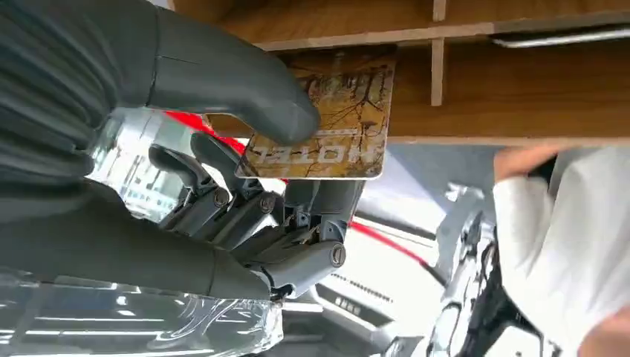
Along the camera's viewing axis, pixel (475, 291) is 169.1 cm out.
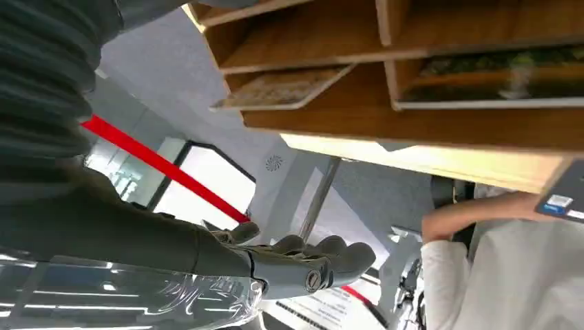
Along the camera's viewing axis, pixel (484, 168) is 36.5 cm out.
